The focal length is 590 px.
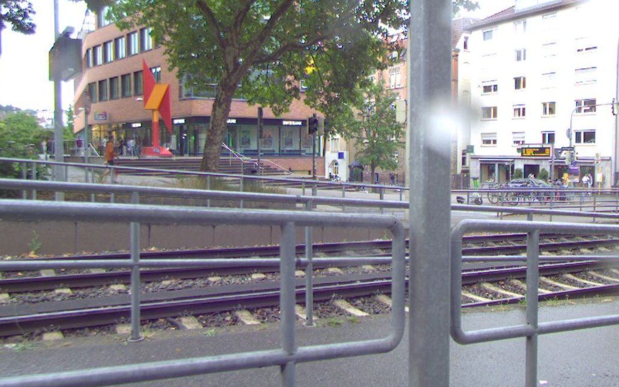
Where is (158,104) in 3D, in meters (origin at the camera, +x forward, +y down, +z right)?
(36.96, -5.31, -9.33)

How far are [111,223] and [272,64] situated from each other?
16.2 m

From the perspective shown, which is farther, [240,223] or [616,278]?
[240,223]

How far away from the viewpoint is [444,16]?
2071mm

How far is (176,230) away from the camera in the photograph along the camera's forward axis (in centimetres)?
1090

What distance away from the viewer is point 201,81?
24.4 m

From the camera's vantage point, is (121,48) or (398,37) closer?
(398,37)

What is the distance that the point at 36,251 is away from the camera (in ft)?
31.9

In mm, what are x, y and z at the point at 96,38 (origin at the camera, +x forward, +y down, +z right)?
(55337, -13792, -19638)

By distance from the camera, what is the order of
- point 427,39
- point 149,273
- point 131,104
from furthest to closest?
point 131,104 > point 149,273 > point 427,39

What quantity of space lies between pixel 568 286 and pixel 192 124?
39.6 meters

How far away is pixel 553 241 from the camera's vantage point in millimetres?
12343

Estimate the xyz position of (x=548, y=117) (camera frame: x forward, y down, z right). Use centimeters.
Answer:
(5642, -717, 2364)

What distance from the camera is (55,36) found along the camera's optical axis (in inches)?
390

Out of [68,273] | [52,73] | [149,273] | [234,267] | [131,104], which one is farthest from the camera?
[131,104]

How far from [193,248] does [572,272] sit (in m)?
6.32

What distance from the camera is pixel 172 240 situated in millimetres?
10912

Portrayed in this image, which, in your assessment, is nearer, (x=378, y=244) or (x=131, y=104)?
(x=378, y=244)

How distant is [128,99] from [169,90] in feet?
25.0

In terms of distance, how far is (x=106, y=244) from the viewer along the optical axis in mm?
10329

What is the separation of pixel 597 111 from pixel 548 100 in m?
8.18

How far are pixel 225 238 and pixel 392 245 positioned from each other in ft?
11.0

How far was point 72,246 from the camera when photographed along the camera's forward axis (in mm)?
10064
